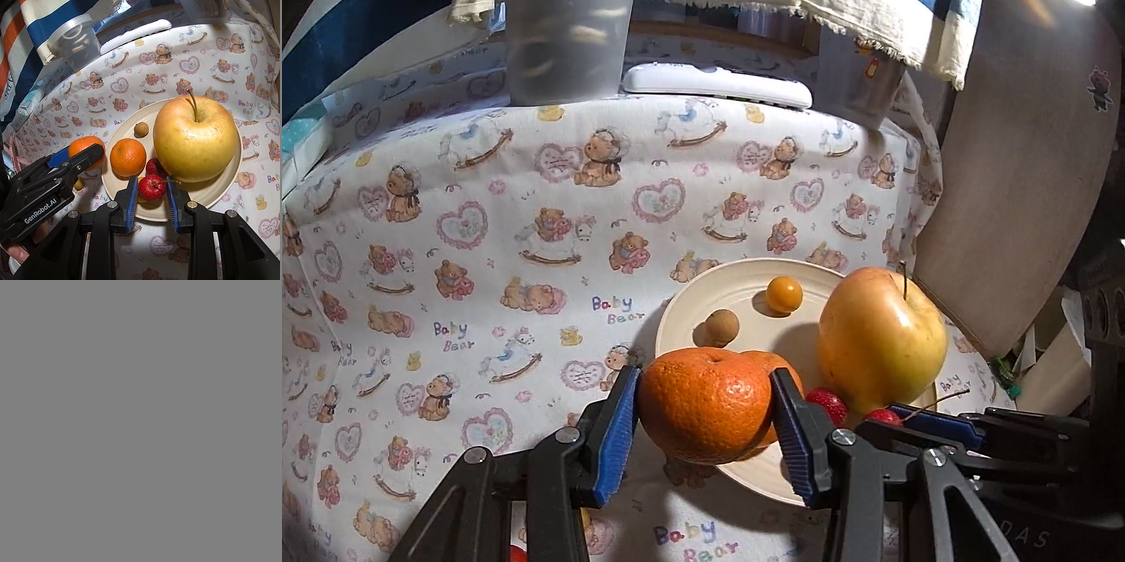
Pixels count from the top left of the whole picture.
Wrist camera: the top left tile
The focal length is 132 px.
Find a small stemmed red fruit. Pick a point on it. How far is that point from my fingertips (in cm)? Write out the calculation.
Where the fingertips would meet: at (153, 181), depth ~ 12.9 cm
Small stemmed red fruit: at (152, 187), depth ~ 10.8 cm
Ahead = object depth - fingertip depth = 10.8 - 12.9 = -2.1 cm
Right of the fingertips ~ -0.1 cm
Down from the fingertips ~ -0.1 cm
Distance = sqrt(ahead**2 + right**2 + down**2) = sqrt((-2.1)**2 + (-0.1)**2 + (-0.1)**2) = 2.1 cm
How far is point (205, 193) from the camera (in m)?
0.131
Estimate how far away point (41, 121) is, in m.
0.295
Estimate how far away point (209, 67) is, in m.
0.184
